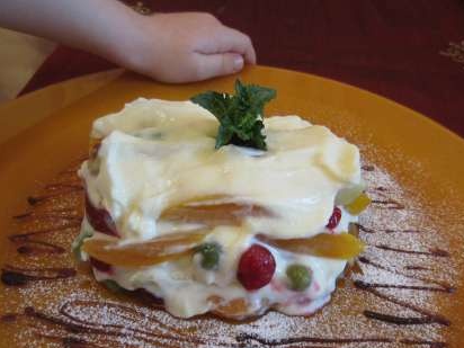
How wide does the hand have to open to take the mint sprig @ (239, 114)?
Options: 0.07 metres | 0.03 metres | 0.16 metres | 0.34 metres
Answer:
0.03 metres
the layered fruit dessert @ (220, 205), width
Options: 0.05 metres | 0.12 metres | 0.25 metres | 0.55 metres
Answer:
0.12 metres
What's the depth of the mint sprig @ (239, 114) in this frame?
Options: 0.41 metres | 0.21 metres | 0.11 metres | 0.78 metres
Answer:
0.41 metres
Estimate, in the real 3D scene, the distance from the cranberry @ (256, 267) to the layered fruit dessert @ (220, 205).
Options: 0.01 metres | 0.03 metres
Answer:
0.03 metres
